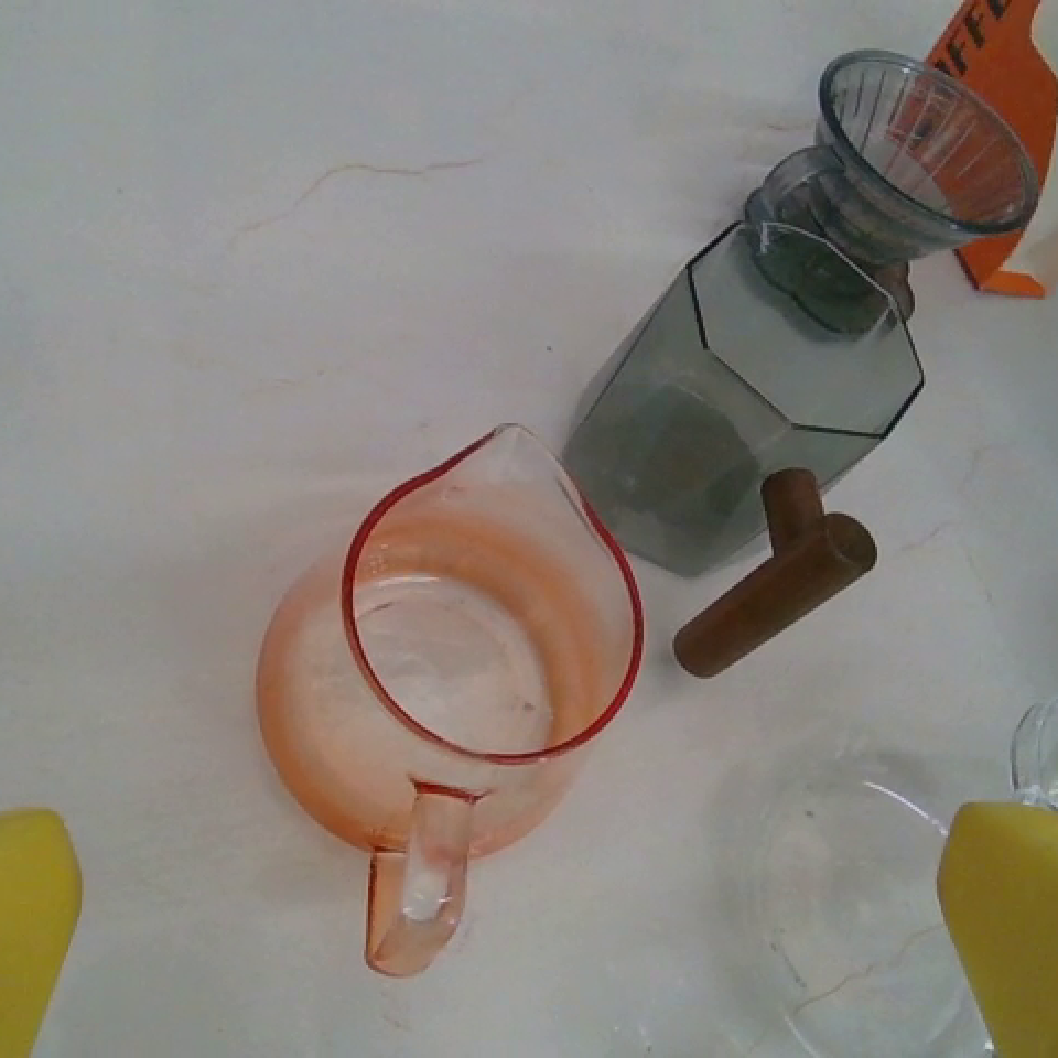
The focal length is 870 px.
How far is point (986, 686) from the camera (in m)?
0.346
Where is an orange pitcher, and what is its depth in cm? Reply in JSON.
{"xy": [444, 666], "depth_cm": 28.5}
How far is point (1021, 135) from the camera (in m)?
0.414
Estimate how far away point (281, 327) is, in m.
0.324
